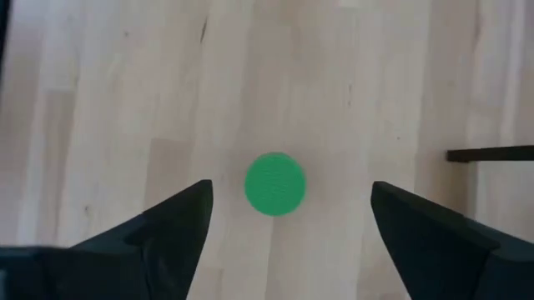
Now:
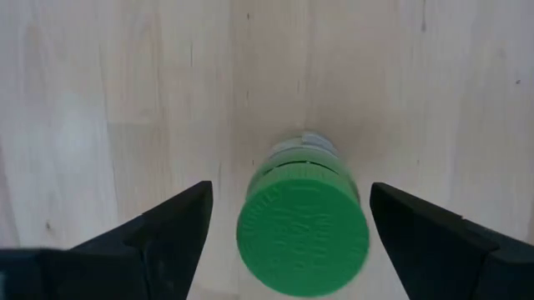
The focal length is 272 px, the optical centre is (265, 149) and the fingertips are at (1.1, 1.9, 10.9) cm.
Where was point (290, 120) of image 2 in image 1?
[270, 147]
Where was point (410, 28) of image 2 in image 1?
[342, 103]
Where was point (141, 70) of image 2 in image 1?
[182, 108]
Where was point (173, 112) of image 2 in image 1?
[197, 135]
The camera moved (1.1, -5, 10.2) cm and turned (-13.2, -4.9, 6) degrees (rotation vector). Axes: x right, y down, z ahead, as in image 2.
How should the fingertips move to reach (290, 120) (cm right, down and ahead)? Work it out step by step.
Match in image 1: (270, 147)
Lens distortion: small
With the camera's turn undone = (270, 147) rotated by (13.2, 4.9, -6) degrees = (290, 81)
Disparity in y = 81 - 120 = -39 px
Pixels from centre = 81 - 149 = -68 px
Depth = (focal length * move down - pixels from centre * move ahead) / disparity = (272 * (-5) - (-68) * 10.2) / (-39) = (-1360 - (-693.6)) / (-39) = -666.4 / (-39) = 17.1 cm
Right of the camera = (x - centre x) * depth / focal length = (290 - 265) * 17.1 / 272 = 1.6 cm
Down from the camera = (y - centre y) * depth / focal length = (120 - 149) * 17.1 / 272 = -1.8 cm
Offset = (right, down, depth) - fingertips = (1.6, -1.8, 17.1) - (1.1, 1.9, 10.9) = (0.5, -3.7, 6.2) cm
Would the fingertips close on that exact spot? no
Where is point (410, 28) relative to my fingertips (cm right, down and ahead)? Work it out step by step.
Match in image 1: (342, 103)
Lens distortion: small
With the camera's turn undone = (342, 103) rotated by (13.2, 4.9, -6) degrees = (365, 22)
Disparity in x = 365 - 410 = -45 px
Pixels from centre = 365 - 265 = 100 px
Depth = (focal length * move right - pixels from centre * move ahead) / disparity = (272 * 1.1 - 100 * 10.2) / (-45) = (299.2 - 1020) / (-45) = -720.8 / (-45) = 16.0 cm
Right of the camera = (x - centre x) * depth / focal length = (410 - 265) * 16.0 / 272 = 8.5 cm
Down from the camera = (y - centre y) * depth / focal length = (28 - 149) * 16.0 / 272 = -7.1 cm
Offset = (right, down, depth) - fingertips = (8.5, -7.1, 16.0) - (1.1, 1.9, 10.9) = (7.4, -9.0, 5.1) cm
Would the fingertips close on that exact spot? no
